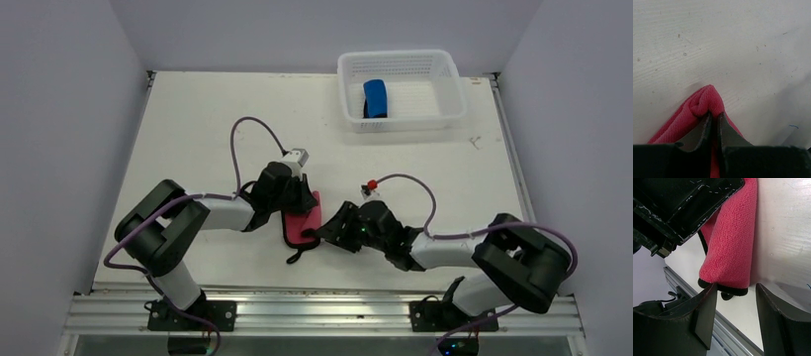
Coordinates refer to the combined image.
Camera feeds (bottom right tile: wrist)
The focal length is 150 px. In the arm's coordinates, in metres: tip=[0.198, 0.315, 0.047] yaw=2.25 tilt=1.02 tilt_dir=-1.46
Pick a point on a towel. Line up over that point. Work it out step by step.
Towel: pixel (733, 252)
Going straight down, the gripper lands at: (745, 283)
Gap right in the picture ≈ -0.007 m
Gap up in the picture ≈ 0.035 m
Picture right, in the arm's axes = (cos(yaw), sin(yaw)) = (cos(2.25), sin(2.25)) = (-0.628, 0.778)
Picture up, in the arm's axes = (-sin(yaw), cos(yaw)) = (-0.778, -0.628)
Move = gap right × picture right + gap up × picture up = -0.007 × (-0.628, 0.778) + 0.035 × (-0.778, -0.628) = (-0.023, -0.027) m
Goal = tip + move = (0.198, 0.315) + (-0.023, -0.027) = (0.175, 0.288) m
Distance to move = √((-0.023)² + (-0.027)²) = 0.035 m
Already lined up (within 0.02 m)? 0.035 ≥ 0.02, so no
